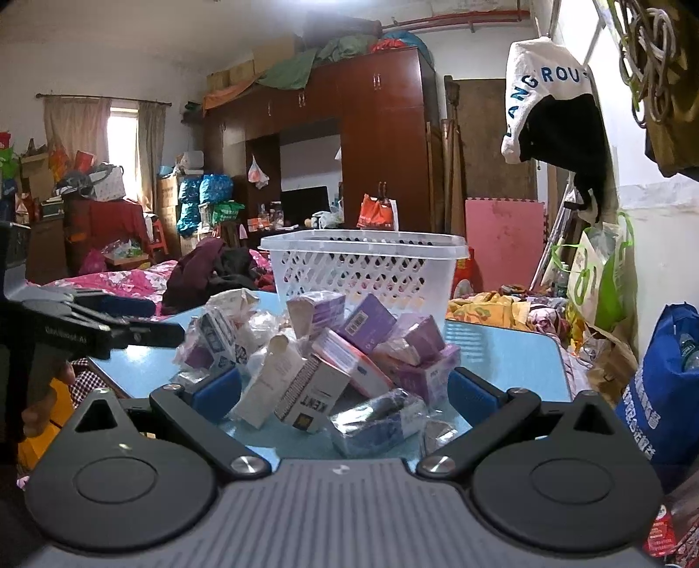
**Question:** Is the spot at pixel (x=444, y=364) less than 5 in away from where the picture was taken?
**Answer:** no

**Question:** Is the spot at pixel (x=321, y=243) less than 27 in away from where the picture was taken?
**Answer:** yes

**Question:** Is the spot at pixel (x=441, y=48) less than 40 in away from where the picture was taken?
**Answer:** no

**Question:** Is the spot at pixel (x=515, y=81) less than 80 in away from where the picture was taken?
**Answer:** yes

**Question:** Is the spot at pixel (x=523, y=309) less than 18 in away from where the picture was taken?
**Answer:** no

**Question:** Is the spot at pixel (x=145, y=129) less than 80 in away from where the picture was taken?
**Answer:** no

